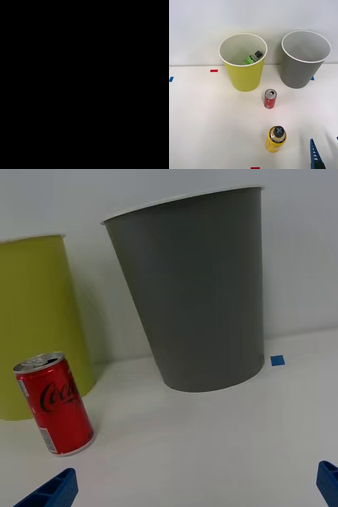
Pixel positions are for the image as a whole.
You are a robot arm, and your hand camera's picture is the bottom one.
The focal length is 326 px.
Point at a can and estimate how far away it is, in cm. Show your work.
Pixel: (54, 404)
Opposite edges: (36, 356), (74, 451)
Size in pixels = √((74 - 36)² + (451 - 356)²) = 102 px
True size ≈ 11.1 cm
Depth = focal length · true size / size in pixels = 326 · 11.1 / 102 = 35.5 cm
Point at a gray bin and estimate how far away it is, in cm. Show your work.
Pixel: (198, 296)
Opposite edges: (180, 197), (211, 390)
Size in pixels = √((211 - 180)² + (390 - 197)²) = 195 px
True size ≈ 22.8 cm
Depth = focal length · true size / size in pixels = 326 · 22.8 / 195 = 38.1 cm
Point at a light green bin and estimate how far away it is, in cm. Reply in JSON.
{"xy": [38, 321], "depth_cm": 41.9}
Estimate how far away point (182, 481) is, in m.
0.284
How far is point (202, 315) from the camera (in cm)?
38.5
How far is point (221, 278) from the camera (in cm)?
36.8
